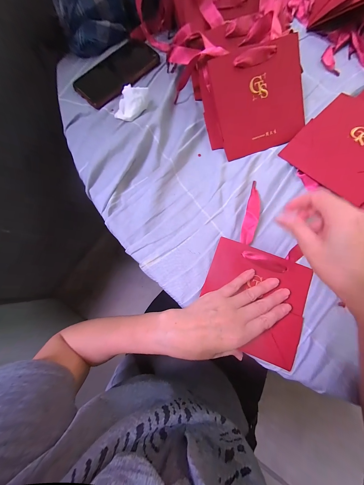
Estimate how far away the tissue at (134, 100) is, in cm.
30.7
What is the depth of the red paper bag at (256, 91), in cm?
27.7
